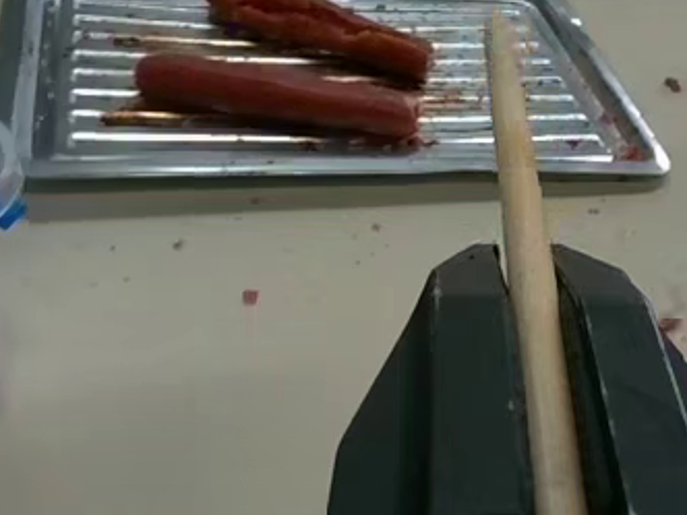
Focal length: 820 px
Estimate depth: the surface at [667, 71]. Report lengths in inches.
~14.3 inches
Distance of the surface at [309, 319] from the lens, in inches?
~8.8 inches
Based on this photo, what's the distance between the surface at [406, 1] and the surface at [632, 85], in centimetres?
~10.9 centimetres
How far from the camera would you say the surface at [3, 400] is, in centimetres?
~19.1 centimetres
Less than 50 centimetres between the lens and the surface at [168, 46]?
yes
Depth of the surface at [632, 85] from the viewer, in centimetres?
~34.6 centimetres
